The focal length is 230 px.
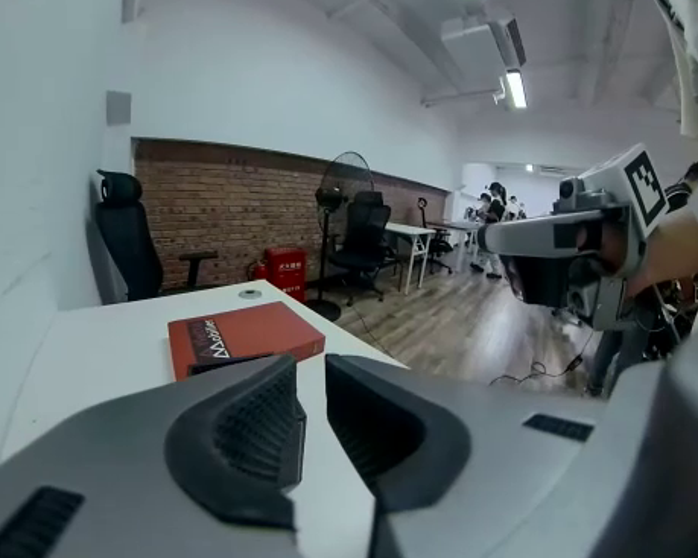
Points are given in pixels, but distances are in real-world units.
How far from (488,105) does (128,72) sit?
5.649 metres

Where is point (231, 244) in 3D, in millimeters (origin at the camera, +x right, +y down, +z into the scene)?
(-969, -276, 1729)

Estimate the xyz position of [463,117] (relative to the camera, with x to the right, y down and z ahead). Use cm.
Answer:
(259.3, -333.7, 405.7)

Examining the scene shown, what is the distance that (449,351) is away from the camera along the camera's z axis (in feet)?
5.616

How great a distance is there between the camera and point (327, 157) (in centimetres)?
204.5

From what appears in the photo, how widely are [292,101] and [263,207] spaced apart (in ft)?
3.246

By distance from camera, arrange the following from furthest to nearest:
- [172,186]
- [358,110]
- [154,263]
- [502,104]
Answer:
[502,104]
[358,110]
[172,186]
[154,263]

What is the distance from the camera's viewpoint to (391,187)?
3.175 meters

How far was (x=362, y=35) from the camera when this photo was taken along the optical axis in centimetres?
182.8

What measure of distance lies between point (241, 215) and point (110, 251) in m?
1.181

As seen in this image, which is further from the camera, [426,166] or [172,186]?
[426,166]

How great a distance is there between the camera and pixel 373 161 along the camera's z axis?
8.352 feet

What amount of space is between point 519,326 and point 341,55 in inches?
130.62

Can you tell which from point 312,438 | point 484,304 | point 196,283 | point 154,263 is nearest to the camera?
point 312,438

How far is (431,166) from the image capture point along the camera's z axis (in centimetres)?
363.4

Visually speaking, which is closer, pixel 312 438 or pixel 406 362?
pixel 312 438

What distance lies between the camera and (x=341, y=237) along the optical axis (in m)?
2.690

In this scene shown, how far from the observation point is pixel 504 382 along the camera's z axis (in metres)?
1.391

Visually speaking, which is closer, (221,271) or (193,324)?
(193,324)

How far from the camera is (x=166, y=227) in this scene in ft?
4.290

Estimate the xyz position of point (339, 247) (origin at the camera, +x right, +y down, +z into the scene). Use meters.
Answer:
(-0.104, -0.380, 2.724)

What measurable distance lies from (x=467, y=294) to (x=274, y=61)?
3264mm

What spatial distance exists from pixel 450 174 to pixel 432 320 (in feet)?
11.788
